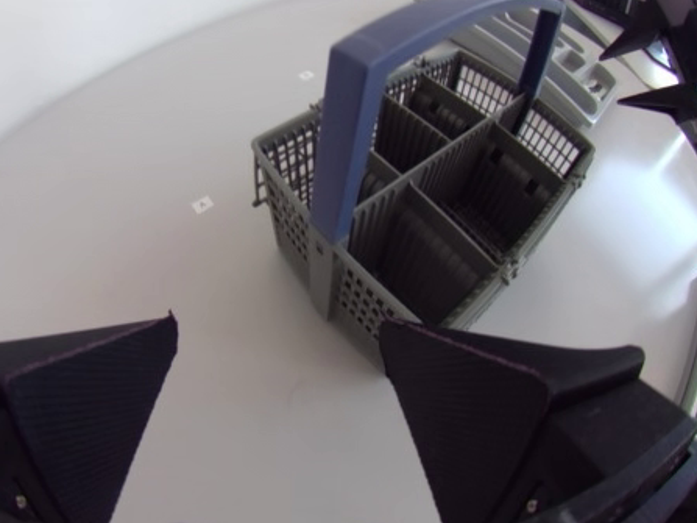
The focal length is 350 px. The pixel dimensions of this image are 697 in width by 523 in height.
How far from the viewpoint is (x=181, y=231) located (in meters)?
0.292

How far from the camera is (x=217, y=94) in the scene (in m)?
0.389

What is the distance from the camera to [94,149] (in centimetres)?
33.5

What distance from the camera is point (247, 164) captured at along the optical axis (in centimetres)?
33.4

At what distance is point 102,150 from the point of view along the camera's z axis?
1.099ft

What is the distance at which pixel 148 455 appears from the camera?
20.3 centimetres

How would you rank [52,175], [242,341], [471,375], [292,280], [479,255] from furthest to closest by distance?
[52,175] > [292,280] > [242,341] > [479,255] > [471,375]

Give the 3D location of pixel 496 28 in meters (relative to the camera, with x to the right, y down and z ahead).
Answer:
(0.277, -0.380, 0.474)

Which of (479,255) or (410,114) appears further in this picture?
(410,114)

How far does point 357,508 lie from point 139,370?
0.205 meters

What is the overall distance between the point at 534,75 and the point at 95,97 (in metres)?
0.557

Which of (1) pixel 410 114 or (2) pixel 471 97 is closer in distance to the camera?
(1) pixel 410 114

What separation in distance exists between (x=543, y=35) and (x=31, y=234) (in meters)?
0.516

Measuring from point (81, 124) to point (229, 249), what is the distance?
32.2 cm

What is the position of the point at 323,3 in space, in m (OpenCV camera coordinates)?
(-0.024, -0.487, 0.547)

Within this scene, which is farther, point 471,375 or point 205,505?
point 205,505

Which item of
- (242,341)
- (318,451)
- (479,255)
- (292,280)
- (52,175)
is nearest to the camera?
(479,255)

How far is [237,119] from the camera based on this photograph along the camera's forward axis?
0.367 metres

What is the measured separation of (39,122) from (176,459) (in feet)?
1.731

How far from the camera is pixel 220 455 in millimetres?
213

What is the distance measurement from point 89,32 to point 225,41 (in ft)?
0.756

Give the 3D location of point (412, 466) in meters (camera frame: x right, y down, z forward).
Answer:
(0.052, 0.146, 0.222)

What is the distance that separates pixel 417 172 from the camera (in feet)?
0.630
